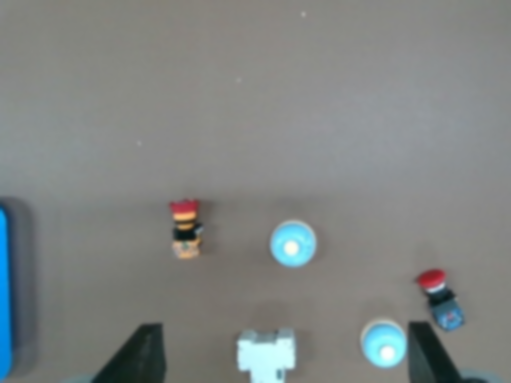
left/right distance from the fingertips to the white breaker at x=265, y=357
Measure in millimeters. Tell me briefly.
Best guess: 49mm to the left.

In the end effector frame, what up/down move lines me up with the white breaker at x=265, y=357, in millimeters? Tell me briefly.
Approximately 229mm down.

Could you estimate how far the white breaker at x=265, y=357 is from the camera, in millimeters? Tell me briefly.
Roughly 564mm.

